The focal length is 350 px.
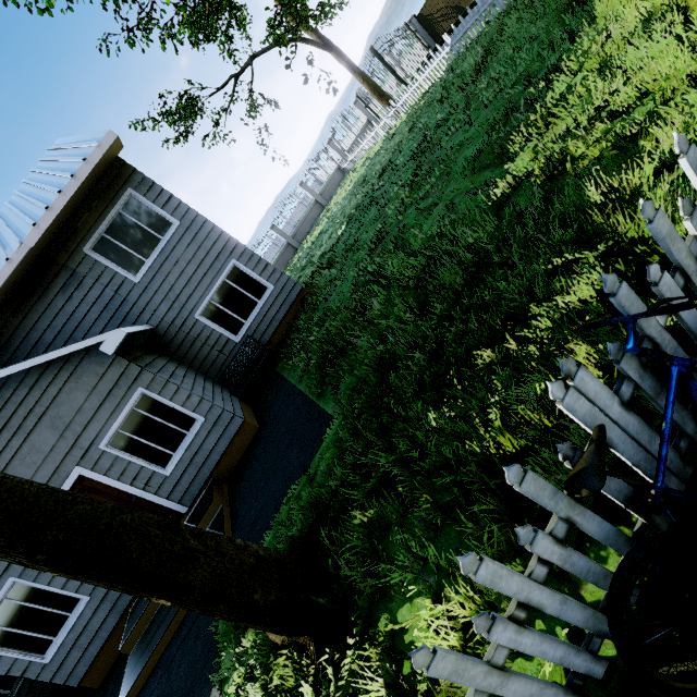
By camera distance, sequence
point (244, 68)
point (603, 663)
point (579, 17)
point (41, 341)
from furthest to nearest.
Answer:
point (244, 68) > point (41, 341) > point (579, 17) > point (603, 663)

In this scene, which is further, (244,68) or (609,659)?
(244,68)

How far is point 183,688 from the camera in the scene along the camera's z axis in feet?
14.5

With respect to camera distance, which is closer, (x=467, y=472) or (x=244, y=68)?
(x=467, y=472)

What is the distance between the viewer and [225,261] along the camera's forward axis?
10016 mm

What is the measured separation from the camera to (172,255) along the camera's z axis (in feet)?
31.2

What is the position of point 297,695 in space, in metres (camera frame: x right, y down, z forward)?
(-0.43, 2.92, 2.93)

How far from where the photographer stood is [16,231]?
28.7 feet

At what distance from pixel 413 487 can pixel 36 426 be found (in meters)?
7.00

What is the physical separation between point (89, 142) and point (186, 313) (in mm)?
4610

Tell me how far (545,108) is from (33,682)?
51.5 ft

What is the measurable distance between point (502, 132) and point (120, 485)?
367 inches

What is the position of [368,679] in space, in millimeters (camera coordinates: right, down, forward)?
(146, 2395, 2525)

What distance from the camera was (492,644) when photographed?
140 cm

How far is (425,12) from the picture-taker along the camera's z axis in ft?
75.7

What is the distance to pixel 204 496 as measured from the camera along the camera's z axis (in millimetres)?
7227

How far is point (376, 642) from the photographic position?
2.63 metres

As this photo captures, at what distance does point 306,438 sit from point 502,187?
4482mm

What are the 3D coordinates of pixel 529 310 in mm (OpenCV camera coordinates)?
(1657, -343, 3186)

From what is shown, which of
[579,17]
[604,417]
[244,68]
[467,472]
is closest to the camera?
[604,417]

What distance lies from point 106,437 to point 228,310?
4.61m

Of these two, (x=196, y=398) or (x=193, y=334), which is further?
(x=193, y=334)

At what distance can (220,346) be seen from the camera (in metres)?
10.1
